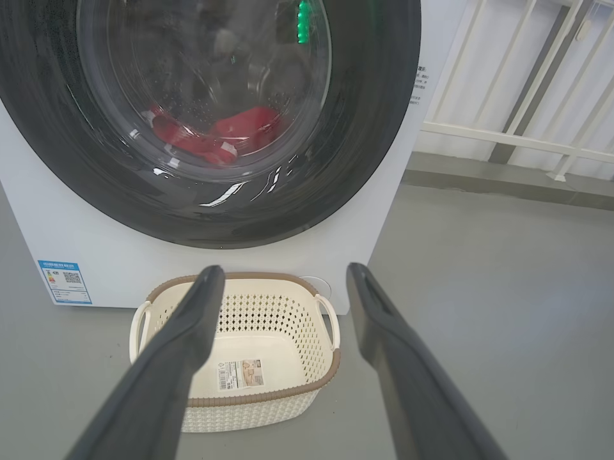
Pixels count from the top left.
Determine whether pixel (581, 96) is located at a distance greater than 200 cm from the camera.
No
